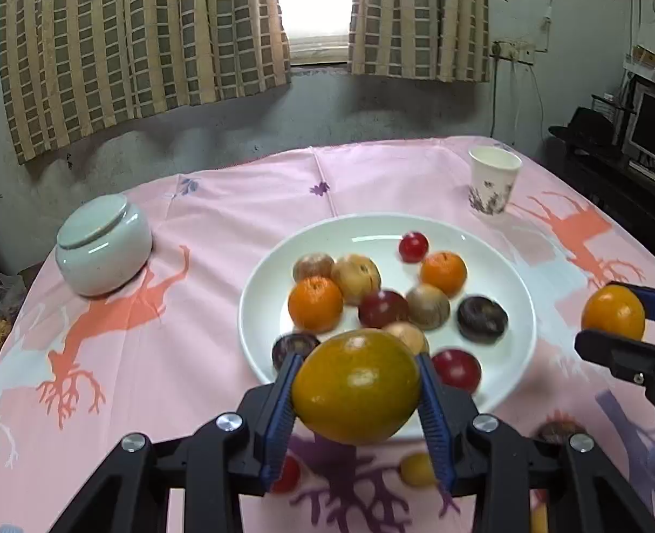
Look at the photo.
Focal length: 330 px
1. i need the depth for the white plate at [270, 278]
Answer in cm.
31.1 cm
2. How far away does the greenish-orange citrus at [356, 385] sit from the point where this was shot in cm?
8.8 cm
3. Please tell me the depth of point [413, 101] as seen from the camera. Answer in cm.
97.7 cm
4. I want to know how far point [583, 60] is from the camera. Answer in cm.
88.6 cm
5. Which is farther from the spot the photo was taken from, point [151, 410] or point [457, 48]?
Point [457, 48]
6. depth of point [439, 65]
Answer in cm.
75.6 cm
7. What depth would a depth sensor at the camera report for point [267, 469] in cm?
6.9 cm
